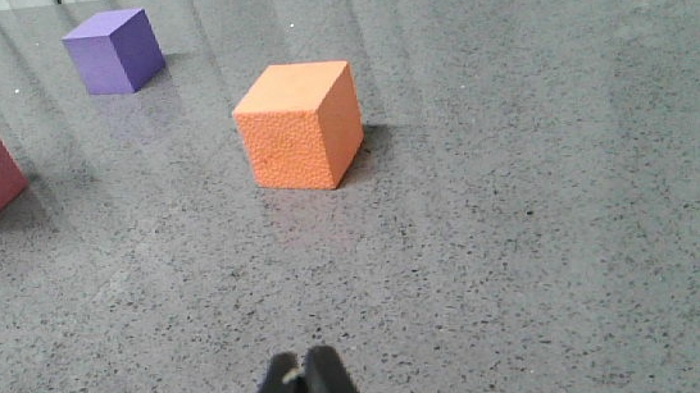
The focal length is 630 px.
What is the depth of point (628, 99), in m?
0.405
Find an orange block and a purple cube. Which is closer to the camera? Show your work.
Orange block: at (298, 118), depth ≈ 37.8 cm
Purple cube: at (113, 48), depth ≈ 57.5 cm
Depths: 37.8 < 57.5
Closer: orange block
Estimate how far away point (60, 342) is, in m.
0.355
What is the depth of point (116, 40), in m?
0.575
